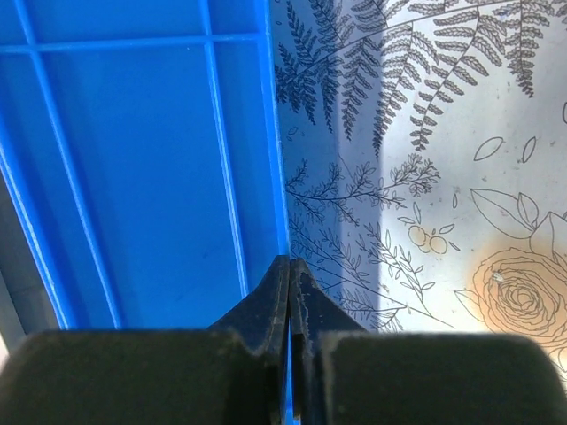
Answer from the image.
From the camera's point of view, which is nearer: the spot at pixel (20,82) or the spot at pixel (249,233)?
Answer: The spot at pixel (20,82)
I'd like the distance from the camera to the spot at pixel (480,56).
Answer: 12.8 cm
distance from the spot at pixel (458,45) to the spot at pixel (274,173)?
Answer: 7.9 cm
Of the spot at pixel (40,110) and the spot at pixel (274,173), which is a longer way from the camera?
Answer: The spot at pixel (274,173)
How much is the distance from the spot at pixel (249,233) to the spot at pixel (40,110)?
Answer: 7.7 cm
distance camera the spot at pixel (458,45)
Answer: 13.3 cm
